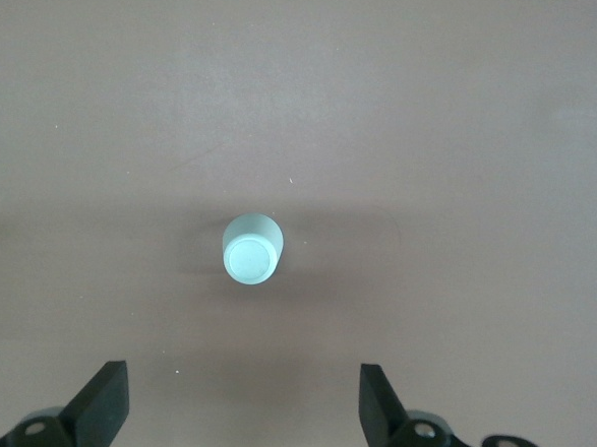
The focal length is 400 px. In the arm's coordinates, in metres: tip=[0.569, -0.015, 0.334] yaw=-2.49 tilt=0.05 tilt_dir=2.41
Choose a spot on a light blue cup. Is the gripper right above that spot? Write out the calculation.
Light blue cup: pixel (252, 243)
Going straight down, the gripper lands at: (258, 247)
Offset right in the image ≈ -0.006 m
Offset up in the image ≈ 0.005 m
Image right, in the arm's axes = (cos(yaw), sin(yaw)) = (cos(-2.49), sin(-2.49)) = (-0.795, -0.606)
Image up, in the arm's axes = (-sin(yaw), cos(yaw)) = (0.606, -0.795)
Move = offset right * image right + offset up * image up = -0.006 * (-0.795, -0.606) + 0.005 * (0.606, -0.795) = (0.008, 0.000) m
Goal = tip + move = (0.569, -0.015) + (0.008, 0.000) = (0.577, -0.015) m
Length of the move = sqrt(0.008^2 + 0.000^2) = 0.008 m
Lined up (within 0.02 m)? 0.008 < 0.02, so yes
